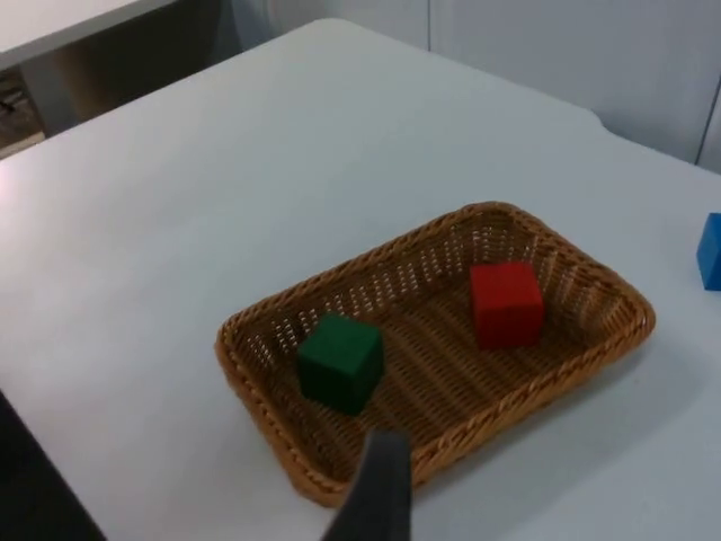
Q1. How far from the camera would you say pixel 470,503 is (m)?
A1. 0.469 m

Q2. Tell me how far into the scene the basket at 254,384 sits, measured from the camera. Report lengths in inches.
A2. 19.0 in

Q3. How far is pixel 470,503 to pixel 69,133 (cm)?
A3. 70.2 cm

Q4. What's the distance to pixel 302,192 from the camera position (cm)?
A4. 75.7 cm

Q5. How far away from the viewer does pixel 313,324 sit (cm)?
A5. 56.4 cm

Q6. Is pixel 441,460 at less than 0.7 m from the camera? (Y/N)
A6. Y

